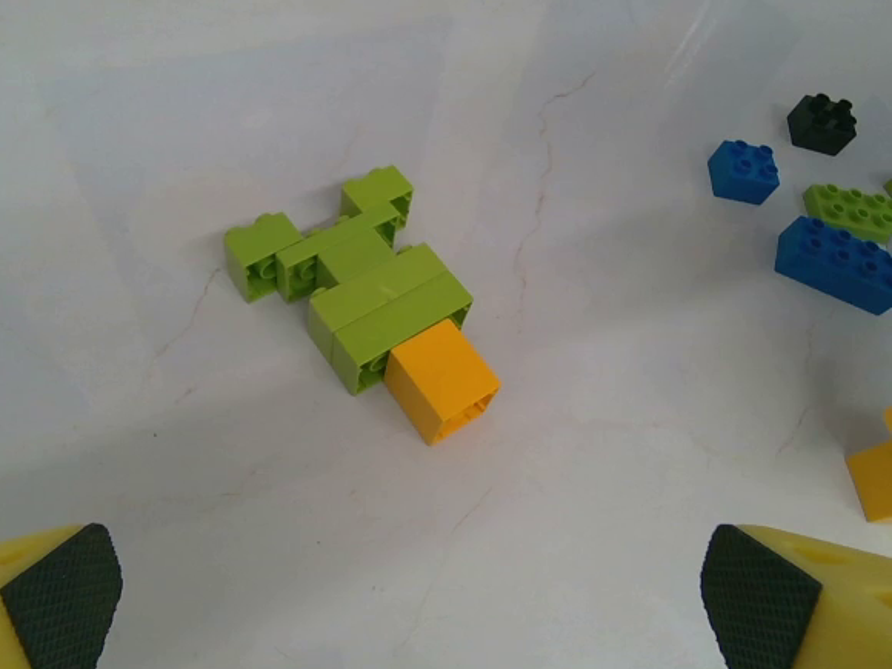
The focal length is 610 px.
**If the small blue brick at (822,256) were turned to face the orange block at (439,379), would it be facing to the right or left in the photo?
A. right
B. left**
B.

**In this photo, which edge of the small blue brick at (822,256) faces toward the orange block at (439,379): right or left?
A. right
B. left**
B.

